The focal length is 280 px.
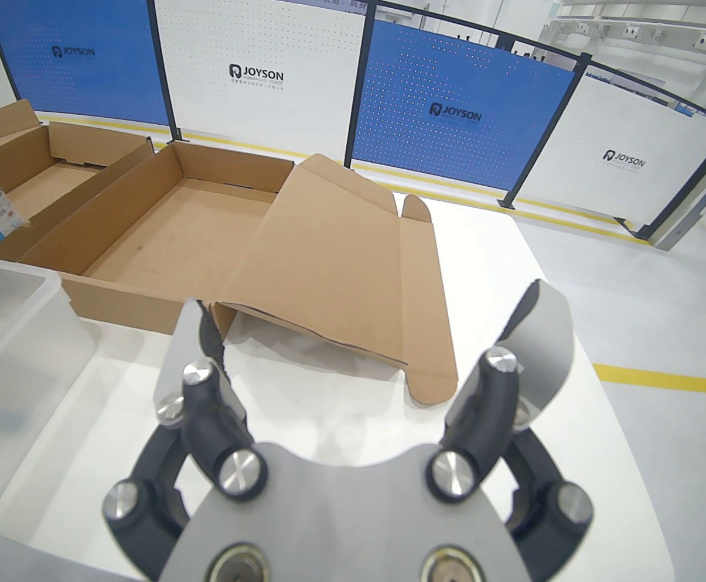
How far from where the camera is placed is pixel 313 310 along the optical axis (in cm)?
28.7

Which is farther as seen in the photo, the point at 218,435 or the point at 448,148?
the point at 448,148

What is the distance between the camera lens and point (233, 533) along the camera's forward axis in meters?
0.048

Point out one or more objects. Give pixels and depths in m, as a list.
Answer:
- bare floor (603,307): 1.711 m

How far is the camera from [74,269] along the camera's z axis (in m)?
0.315

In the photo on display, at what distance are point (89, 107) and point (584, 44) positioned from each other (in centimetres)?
454.3

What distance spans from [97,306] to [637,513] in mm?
579

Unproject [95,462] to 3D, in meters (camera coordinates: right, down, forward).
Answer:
(-0.210, 0.141, 0.213)

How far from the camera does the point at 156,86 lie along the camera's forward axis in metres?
2.041

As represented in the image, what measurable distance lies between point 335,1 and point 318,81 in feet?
1.592

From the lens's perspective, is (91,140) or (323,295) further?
(91,140)

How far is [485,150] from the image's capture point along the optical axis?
87.76 inches

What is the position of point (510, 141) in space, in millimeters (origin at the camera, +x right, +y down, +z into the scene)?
(1249, -1182, 2150)

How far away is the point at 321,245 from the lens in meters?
0.361

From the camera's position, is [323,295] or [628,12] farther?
[628,12]

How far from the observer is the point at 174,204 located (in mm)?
441

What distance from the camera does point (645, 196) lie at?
2.281 meters

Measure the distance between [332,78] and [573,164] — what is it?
80.39 inches
